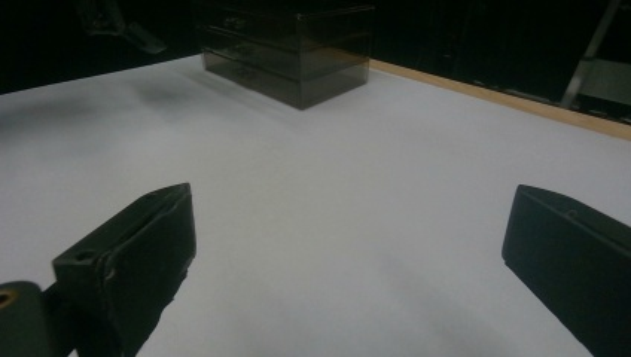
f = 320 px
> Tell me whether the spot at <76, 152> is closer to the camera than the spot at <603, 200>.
Nope
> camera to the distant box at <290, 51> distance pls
Close to 36.1 cm.
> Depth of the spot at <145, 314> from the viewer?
Around 6.5 cm.
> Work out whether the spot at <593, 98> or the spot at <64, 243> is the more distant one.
The spot at <593, 98> sits farther back.
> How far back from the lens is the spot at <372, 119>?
Estimated at 37.0 cm.
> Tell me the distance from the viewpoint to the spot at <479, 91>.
The camera is 44.2 cm from the spot at <479, 91>.
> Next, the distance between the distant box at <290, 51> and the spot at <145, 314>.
About 34.1 cm, straight-line.
